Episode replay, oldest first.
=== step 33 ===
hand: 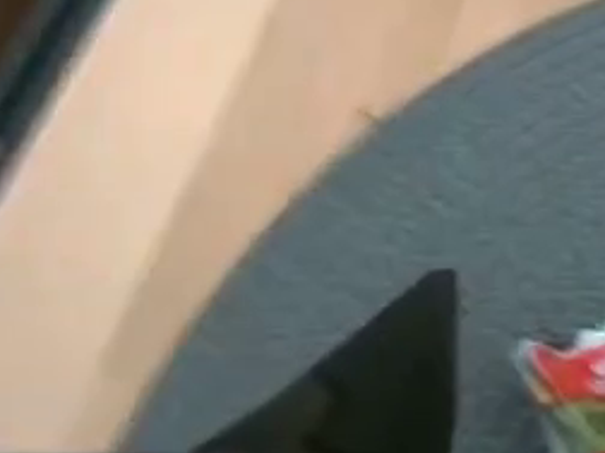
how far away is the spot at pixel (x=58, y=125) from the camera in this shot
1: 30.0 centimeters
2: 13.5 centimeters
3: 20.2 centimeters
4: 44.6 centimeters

3

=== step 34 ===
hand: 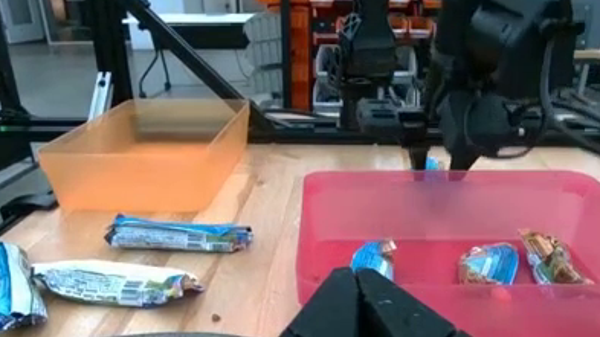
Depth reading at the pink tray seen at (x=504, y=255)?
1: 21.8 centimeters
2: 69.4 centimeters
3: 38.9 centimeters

3

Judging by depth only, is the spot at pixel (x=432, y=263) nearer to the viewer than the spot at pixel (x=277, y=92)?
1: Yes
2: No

1

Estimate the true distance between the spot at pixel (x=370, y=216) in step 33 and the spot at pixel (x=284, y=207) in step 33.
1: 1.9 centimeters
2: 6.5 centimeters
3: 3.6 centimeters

1

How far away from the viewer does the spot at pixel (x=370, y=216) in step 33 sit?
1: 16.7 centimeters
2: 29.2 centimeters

1

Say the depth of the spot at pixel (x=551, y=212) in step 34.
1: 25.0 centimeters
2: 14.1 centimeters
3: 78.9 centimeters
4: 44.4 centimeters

4

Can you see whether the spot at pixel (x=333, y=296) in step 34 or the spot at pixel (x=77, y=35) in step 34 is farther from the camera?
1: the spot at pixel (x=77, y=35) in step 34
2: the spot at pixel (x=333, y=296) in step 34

1

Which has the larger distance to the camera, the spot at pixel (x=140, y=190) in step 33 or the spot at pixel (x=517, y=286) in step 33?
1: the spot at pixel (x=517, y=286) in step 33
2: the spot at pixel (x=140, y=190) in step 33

2

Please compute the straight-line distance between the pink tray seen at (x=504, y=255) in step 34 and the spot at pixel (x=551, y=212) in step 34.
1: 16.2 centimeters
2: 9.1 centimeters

2

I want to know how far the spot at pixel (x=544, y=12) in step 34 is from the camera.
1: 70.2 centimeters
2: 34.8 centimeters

2

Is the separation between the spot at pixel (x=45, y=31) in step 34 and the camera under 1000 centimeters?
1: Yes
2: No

1

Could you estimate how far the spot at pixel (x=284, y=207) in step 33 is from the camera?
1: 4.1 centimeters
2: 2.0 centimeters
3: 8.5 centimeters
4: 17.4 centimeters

4

